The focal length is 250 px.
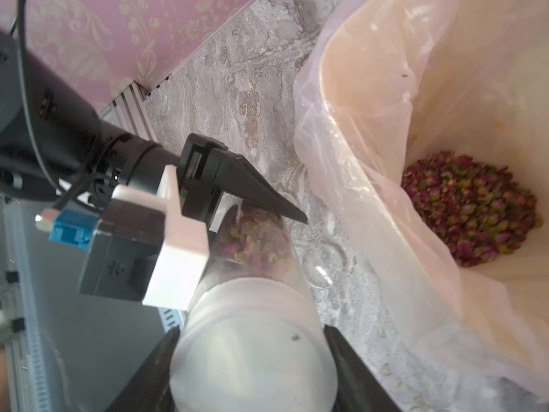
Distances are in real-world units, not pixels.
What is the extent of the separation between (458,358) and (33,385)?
80.4cm

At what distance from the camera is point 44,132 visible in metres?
0.114

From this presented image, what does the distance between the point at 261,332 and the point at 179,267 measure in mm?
45

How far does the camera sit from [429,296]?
0.417 feet

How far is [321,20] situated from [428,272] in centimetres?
49.0

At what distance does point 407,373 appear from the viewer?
0.349 meters

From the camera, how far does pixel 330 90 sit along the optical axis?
158 mm

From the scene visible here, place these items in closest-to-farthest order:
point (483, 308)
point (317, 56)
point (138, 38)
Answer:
point (483, 308) < point (317, 56) < point (138, 38)

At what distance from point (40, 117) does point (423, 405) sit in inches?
18.60

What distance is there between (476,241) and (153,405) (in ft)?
1.179

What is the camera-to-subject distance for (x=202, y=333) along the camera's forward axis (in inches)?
2.83

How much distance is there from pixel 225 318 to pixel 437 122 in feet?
1.149

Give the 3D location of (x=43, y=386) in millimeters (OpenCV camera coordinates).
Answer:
(-518, 377, 500)

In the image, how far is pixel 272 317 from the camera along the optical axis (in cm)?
7.3

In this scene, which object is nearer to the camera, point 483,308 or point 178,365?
point 178,365

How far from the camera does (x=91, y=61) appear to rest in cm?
49.1

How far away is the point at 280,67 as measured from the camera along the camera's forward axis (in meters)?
0.475

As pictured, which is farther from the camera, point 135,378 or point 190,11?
point 190,11

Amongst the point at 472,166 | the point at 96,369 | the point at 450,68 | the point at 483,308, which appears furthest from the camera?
the point at 96,369

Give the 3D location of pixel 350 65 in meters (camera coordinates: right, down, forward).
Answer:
(0.048, -0.085, 0.165)

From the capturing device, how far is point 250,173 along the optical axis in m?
0.171

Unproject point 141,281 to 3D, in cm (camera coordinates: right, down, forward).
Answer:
(-5.4, 2.8, 9.4)

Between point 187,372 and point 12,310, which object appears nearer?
point 187,372
